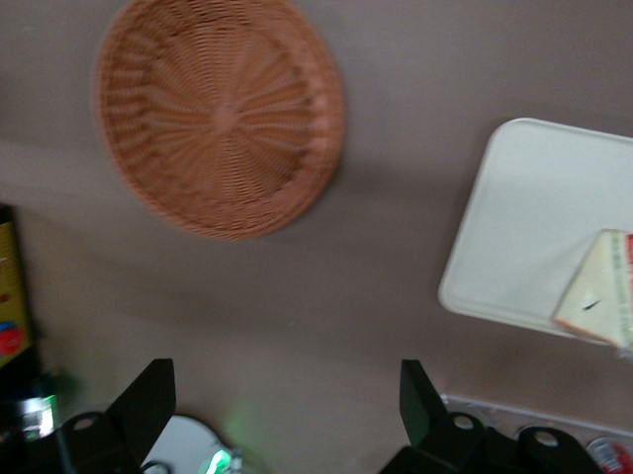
> Is distance camera to pixel (382, 322) smaller than 0.8 meters? (yes/no)
yes
> Is it the case that pixel (362, 225) lies farther from the camera than pixel (18, 325)? (yes/no)
no
> Which is the more faraway one, pixel (315, 374) or pixel (504, 277)?
pixel (315, 374)
> how far pixel (101, 282) from pixel (18, 325)
Give it in m. A rough figure will do.
0.16 meters
> Distance between pixel (315, 374) and pixel (504, 277) please
Give it in m. A rough figure will do.
0.32 meters
> What's the spatial distance between pixel (382, 322) and pixel (362, 225) in m? A rough figure will do.
0.15 meters
> Find the distance between pixel (346, 404) and the camera. Give it in m. A rough figure will do.
0.63 meters
> Under 0.3 meters from the camera, pixel (101, 282)? (yes/no)
no
